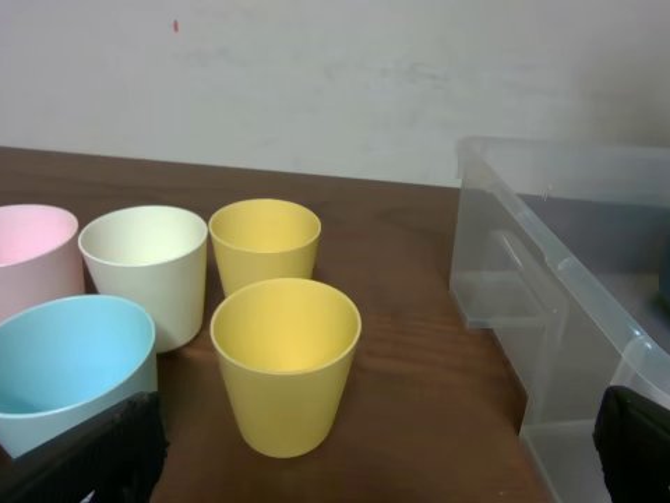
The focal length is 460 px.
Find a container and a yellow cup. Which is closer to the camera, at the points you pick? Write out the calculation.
Container: at (568, 207), depth: about 40.8 cm
Yellow cup: at (286, 323), depth: about 27.2 cm
Comparison: 27.2 < 40.8
Closer: yellow cup
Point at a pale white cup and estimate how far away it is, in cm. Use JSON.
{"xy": [143, 242], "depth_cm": 32.4}
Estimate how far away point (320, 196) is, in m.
0.55
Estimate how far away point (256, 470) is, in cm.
25.3
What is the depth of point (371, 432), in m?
0.28
